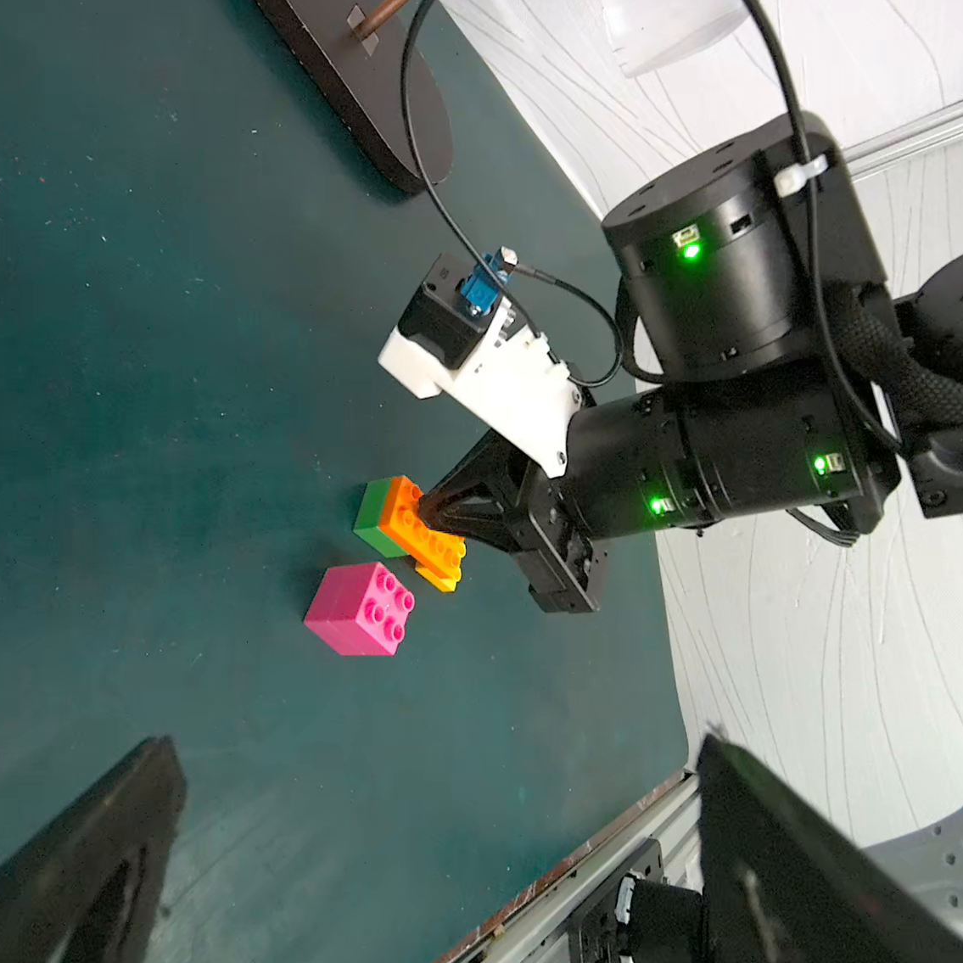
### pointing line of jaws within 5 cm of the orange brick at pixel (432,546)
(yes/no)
no

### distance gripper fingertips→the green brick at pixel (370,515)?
22.4 cm

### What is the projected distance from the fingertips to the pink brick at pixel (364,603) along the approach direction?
14.4 cm

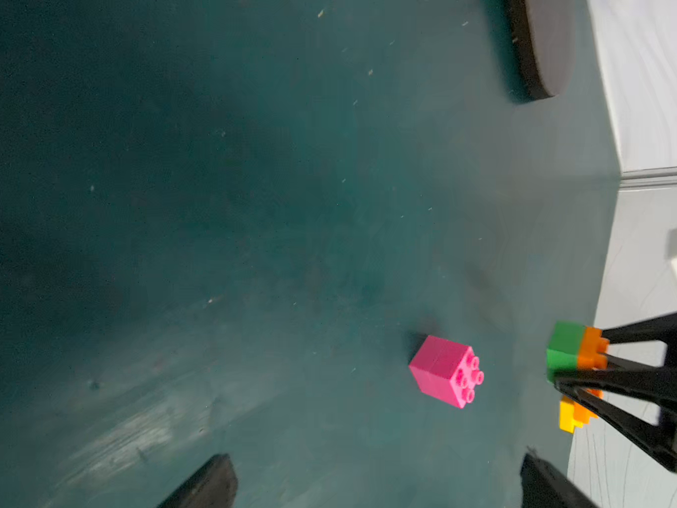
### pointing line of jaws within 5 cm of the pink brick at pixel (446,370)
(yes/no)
no

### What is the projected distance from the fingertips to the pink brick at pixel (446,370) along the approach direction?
11.8 cm

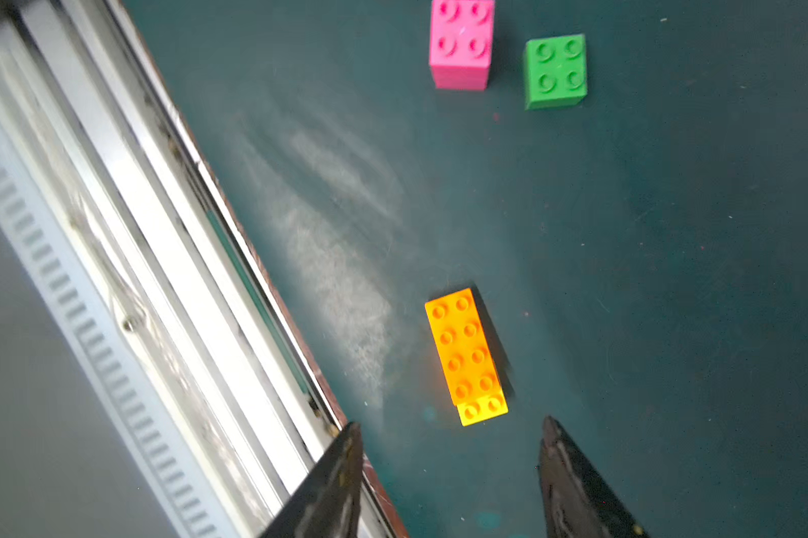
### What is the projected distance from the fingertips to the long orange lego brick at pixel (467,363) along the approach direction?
10.5 cm

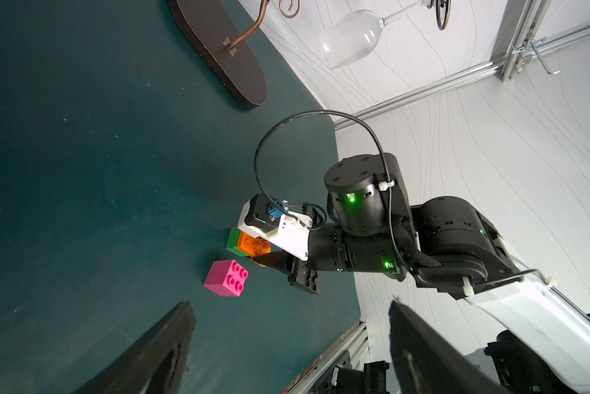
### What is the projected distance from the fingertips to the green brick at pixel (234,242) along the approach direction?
18.6 cm

